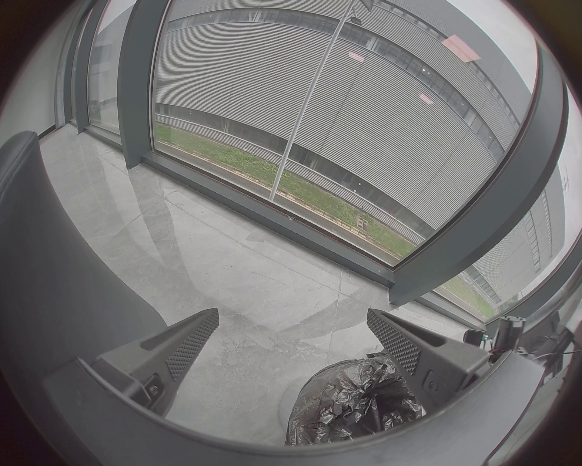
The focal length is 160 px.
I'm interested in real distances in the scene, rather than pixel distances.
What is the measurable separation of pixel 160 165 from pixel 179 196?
233 mm

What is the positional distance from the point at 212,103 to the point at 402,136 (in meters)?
0.620

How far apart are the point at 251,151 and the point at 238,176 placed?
0.413 feet

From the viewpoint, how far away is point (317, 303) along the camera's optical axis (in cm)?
48.5

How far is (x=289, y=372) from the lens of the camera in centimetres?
32.5

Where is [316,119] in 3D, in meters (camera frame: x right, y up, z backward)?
(0.075, 0.325, -0.384)

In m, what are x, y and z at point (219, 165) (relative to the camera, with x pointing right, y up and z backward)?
(-0.296, 0.282, -0.586)

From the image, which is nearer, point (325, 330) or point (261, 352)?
point (261, 352)

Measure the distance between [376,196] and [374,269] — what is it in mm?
317

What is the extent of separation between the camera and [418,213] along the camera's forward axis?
456mm

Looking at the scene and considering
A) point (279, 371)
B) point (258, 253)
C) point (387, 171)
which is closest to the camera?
point (279, 371)

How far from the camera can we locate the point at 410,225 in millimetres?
495

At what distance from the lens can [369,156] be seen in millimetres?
404

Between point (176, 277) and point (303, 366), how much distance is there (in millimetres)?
430

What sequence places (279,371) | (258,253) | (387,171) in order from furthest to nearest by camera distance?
(258,253) → (387,171) → (279,371)

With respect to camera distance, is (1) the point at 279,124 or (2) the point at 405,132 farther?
(1) the point at 279,124

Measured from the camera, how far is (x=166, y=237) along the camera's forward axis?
1.444 ft

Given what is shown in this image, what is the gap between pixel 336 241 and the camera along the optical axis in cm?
64.3

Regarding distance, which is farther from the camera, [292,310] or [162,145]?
[162,145]

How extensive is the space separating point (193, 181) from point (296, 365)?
0.751 m

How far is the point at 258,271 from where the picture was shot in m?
0.490

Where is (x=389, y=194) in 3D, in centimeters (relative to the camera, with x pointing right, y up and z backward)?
(32.3, 12.7, -45.5)

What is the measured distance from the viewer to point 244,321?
0.378 metres
